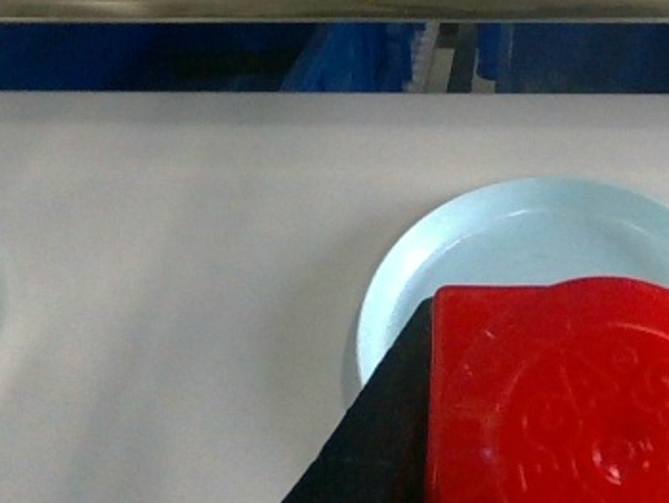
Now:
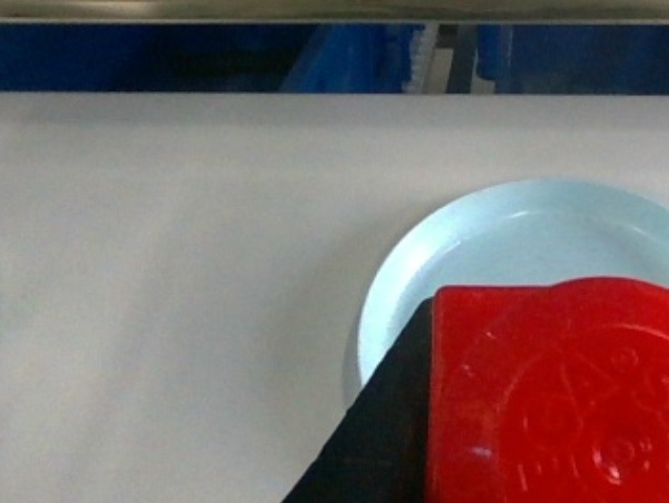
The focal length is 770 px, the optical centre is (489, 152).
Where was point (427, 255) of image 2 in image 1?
[426, 253]
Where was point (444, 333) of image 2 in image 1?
on the gripper
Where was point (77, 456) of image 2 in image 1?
[77, 453]
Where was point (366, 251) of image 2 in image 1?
[365, 250]
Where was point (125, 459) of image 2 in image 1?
[125, 457]
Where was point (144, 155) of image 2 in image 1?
[144, 154]
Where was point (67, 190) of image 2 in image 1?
[68, 189]
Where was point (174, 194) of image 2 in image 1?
[175, 193]
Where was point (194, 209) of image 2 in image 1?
[194, 208]
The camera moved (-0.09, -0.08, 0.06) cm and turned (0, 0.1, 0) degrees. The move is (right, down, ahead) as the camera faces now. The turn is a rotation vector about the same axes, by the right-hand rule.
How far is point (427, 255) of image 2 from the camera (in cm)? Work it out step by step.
In image 1: (426, 253)
Lens distortion: small
Without the rotation = (426, 253) rotated by (0, -0.1, 0) degrees = (425, 253)
Shift in x = 425 − 427 = -2 px, too small to triangulate
Depth by eye ≈ 39.0 cm
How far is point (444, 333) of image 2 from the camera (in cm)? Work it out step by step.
In image 1: it moves with the camera, so can't triangulate
Depth by eye ≈ 7.7 cm
